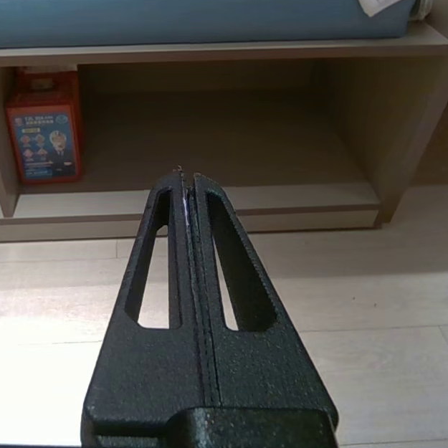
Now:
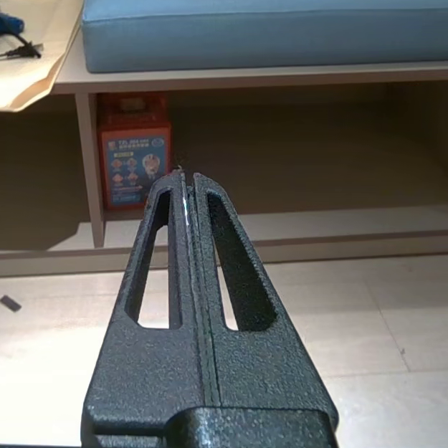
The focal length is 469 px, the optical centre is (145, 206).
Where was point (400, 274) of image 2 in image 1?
[295, 248]
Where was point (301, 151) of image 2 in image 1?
[217, 134]
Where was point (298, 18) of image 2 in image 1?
out of view
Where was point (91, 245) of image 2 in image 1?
[0, 215]
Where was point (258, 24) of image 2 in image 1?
[123, 3]
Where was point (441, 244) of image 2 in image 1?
[336, 220]
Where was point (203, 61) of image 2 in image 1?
[78, 38]
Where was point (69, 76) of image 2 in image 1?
out of view
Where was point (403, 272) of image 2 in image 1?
[298, 246]
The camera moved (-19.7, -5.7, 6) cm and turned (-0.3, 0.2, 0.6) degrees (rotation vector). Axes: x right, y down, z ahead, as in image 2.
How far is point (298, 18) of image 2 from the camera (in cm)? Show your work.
Match in image 1: out of view, so can't triangulate
Estimated depth ≈ 64.8 cm
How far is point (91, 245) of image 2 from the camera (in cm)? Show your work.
Match in image 1: (0, 215)
Lens distortion: small
With the camera's turn undone = (0, 215) rotated by (0.3, -0.2, -0.6) degrees = (-2, 214)
Parallax in x = -2 - 91 = -93 px
Pixels from centre = -2 - 145 = -147 px
Depth = (focal length * move right - pixels from centre * move ahead) / parallax = (469 * (-19.7) - (-147) * 6) / (-93) = (-9239.3 - (-882)) / (-93) = -8357.3 / (-93) = 89.9 cm
